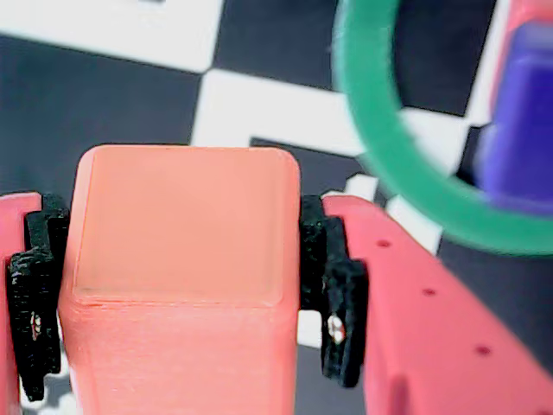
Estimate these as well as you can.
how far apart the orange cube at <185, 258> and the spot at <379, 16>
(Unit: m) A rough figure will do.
0.17 metres
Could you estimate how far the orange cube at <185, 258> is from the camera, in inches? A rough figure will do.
4 inches
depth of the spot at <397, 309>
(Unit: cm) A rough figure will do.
9 centimetres
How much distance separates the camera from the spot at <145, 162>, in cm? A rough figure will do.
12 centimetres
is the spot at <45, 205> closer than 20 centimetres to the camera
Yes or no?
Yes
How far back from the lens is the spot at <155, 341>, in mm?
105 millimetres
